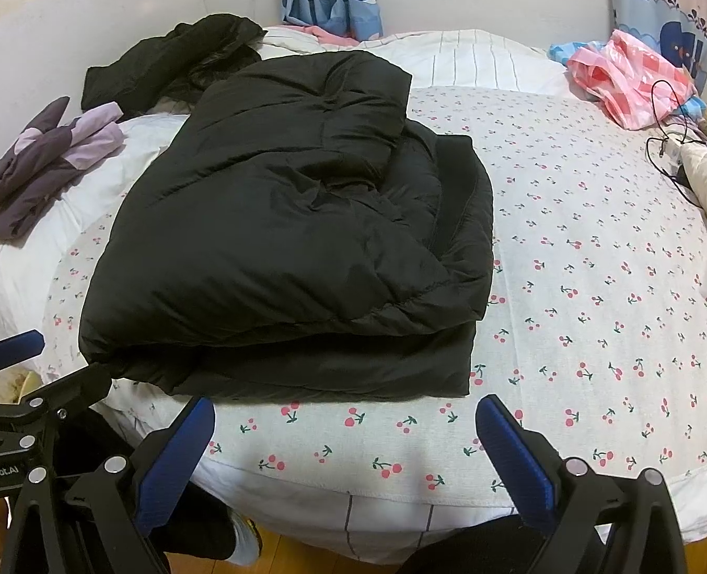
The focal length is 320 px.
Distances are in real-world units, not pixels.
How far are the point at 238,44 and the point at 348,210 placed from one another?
32.71 inches

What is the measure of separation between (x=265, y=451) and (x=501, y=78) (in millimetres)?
938

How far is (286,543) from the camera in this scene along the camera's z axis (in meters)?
0.522

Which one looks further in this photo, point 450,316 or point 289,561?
point 289,561

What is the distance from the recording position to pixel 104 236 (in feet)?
1.252

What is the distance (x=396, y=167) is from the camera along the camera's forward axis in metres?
0.272

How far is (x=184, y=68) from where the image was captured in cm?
60.0

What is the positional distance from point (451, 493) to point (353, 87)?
12.00 inches

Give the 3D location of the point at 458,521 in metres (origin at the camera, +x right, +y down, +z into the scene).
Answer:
(0.076, 0.163, 0.171)

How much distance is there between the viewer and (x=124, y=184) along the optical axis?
18.02 inches

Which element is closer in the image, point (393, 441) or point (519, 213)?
point (393, 441)

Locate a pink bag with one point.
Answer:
(626, 82)

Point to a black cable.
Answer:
(667, 139)

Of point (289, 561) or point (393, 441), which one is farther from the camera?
point (289, 561)

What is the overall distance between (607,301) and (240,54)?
3.151ft

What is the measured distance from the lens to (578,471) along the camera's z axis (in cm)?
5.8

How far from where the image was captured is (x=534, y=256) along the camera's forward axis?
1.012 ft

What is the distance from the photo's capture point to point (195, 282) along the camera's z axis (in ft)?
0.496

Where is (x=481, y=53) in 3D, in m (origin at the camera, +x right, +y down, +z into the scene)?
(0.384, -0.698, 0.703)
